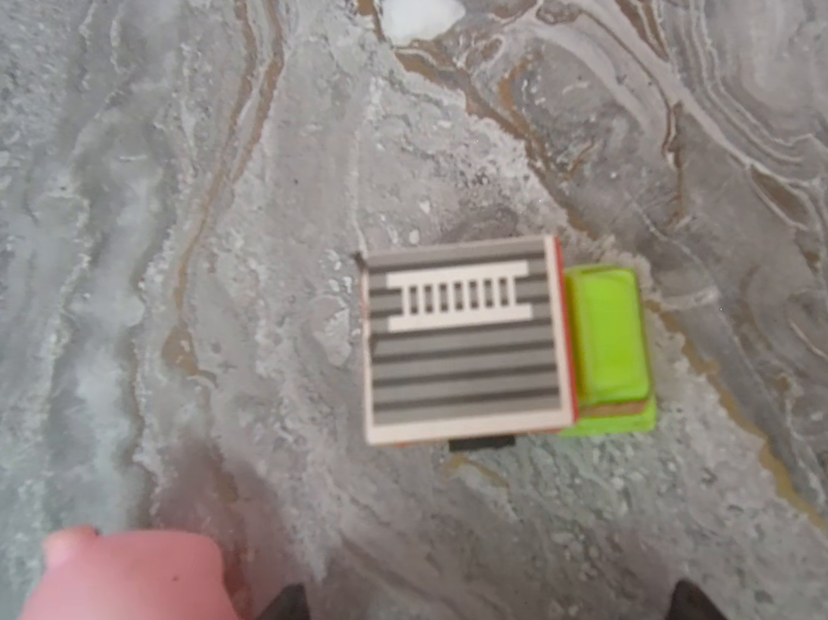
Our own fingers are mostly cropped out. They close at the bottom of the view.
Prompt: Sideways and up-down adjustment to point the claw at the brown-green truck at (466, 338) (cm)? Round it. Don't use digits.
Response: Zero centimetres to the left, five centimetres up

